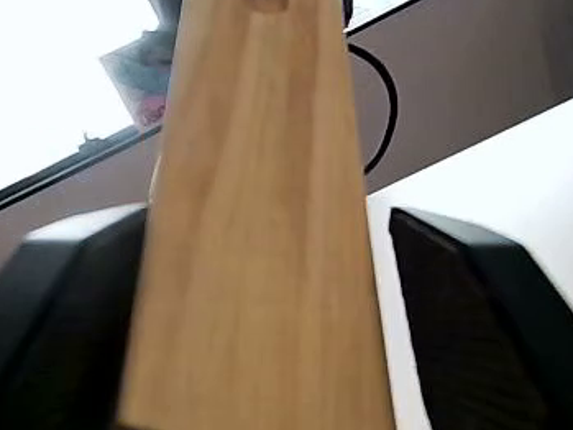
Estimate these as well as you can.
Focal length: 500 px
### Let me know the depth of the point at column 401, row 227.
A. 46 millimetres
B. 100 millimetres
B. 100 millimetres

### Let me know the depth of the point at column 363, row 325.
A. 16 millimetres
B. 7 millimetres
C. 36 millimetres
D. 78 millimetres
D. 78 millimetres

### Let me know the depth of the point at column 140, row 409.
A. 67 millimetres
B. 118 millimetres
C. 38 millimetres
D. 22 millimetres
A. 67 millimetres

